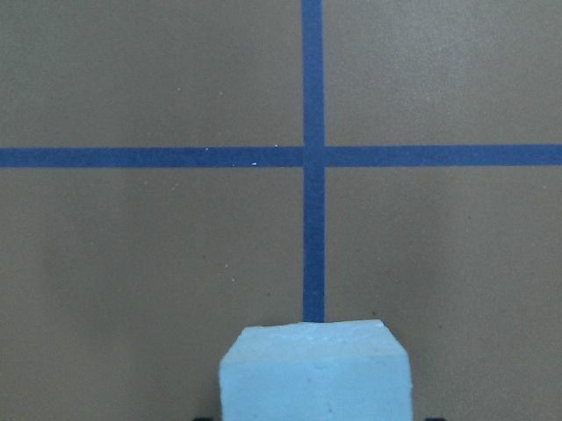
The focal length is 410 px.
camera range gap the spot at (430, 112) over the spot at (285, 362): 6.2 cm
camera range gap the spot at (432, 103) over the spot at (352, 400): 6.5 cm
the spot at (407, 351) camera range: 18.5 cm
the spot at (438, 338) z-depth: 18.5 cm
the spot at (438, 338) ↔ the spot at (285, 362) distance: 8.9 cm
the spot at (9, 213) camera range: 20.0 cm
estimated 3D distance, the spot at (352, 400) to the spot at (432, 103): 13.8 cm
